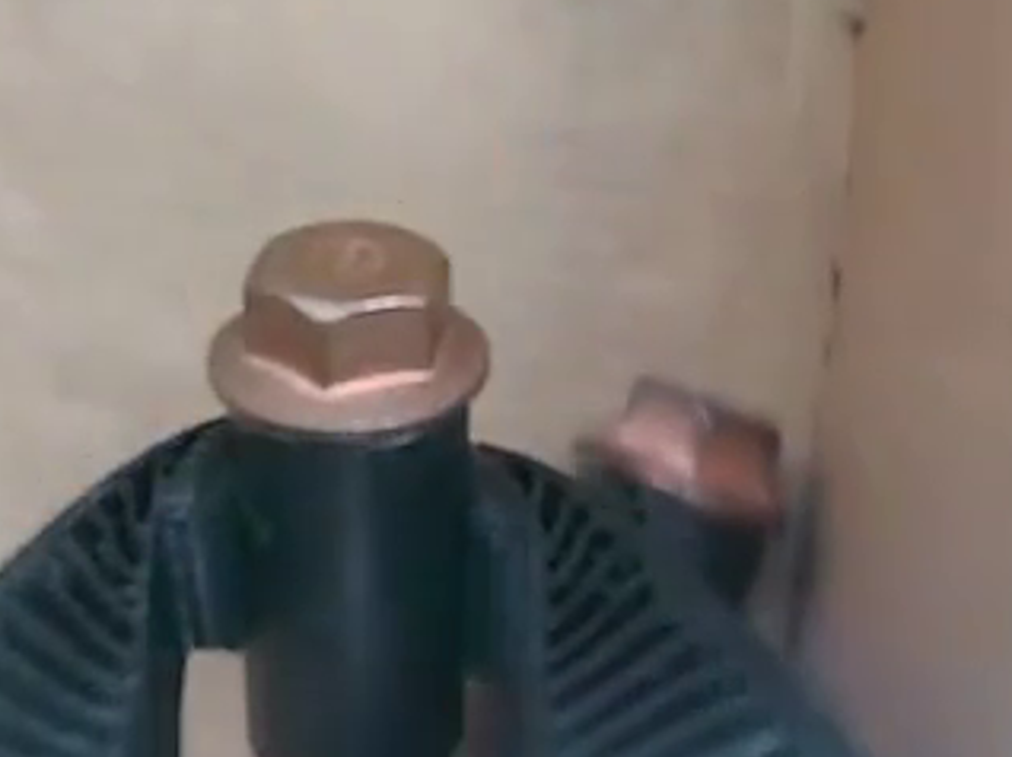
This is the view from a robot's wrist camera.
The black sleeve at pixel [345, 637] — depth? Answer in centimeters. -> 11.3 centimeters
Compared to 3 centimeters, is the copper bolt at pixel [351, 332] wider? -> No
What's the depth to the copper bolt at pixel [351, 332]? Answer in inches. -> 4.1 inches
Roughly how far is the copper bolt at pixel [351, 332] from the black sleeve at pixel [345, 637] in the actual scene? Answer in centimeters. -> 2.6 centimeters
